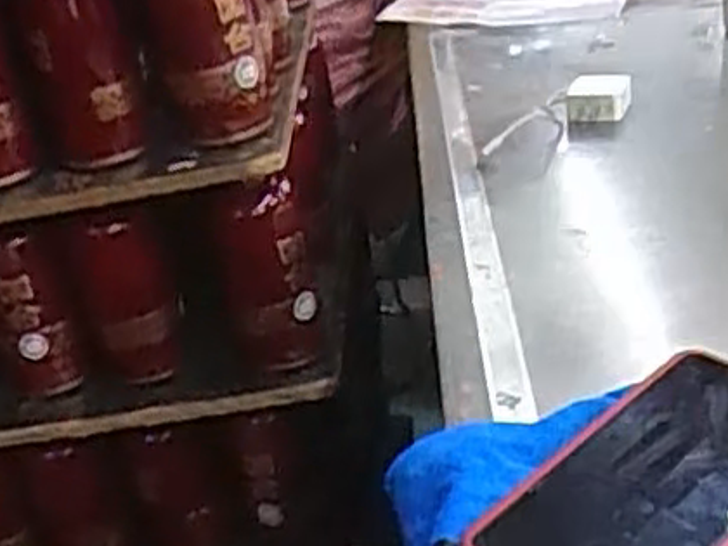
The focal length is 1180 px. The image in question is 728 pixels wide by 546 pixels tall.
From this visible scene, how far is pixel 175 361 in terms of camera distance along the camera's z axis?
40.92 inches

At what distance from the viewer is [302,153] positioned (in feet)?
3.626

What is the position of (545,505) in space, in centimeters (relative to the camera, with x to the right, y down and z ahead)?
(7.3, 9.4, 47.6)

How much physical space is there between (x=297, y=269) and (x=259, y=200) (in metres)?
0.066

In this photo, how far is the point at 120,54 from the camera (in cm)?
94.2

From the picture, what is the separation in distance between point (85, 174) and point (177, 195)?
0.249 ft

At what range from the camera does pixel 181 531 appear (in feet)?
3.636

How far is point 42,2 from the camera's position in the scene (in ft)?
2.953

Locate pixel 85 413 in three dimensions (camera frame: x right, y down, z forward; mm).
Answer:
(-247, 125, 1057)

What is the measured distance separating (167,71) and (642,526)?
0.624m

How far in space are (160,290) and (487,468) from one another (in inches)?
22.51

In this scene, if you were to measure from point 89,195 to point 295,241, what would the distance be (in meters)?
0.169

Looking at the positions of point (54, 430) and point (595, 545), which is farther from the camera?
point (54, 430)

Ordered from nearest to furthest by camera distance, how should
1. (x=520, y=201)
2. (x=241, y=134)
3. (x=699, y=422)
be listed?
(x=699, y=422), (x=520, y=201), (x=241, y=134)

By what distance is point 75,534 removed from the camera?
111.8cm

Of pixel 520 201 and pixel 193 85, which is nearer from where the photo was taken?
pixel 520 201

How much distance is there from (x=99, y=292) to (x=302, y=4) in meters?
0.488

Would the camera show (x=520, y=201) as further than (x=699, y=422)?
Yes

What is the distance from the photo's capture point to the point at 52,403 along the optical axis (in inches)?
41.76

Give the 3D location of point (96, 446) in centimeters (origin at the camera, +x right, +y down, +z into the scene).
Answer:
(-24.4, 15.8, 108.5)

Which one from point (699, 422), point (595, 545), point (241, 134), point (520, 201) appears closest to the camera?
point (595, 545)

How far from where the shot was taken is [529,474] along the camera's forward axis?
48.5cm

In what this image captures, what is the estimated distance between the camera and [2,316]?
102.5 centimetres
